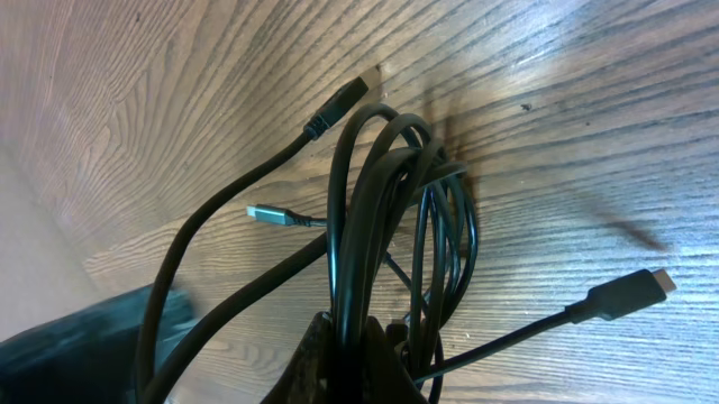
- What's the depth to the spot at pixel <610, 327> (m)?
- approx. 0.165 m
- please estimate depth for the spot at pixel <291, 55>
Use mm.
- approx. 206 mm
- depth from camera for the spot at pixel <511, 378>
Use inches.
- approx. 8.3 in
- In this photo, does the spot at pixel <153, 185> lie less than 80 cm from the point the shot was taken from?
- yes
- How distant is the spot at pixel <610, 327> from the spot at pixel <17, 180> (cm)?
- approx. 93.3 cm
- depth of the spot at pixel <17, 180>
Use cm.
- approx. 69.1 cm
